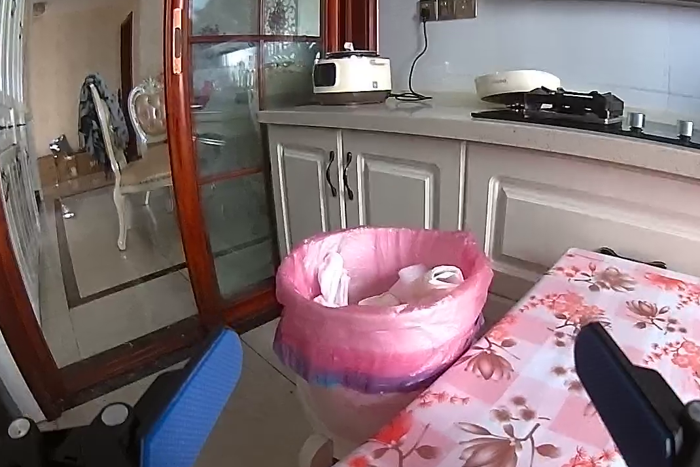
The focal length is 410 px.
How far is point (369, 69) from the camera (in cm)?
131.6
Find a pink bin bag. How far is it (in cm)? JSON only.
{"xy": [361, 347], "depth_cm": 38.0}
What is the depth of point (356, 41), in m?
1.62
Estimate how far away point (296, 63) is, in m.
1.52
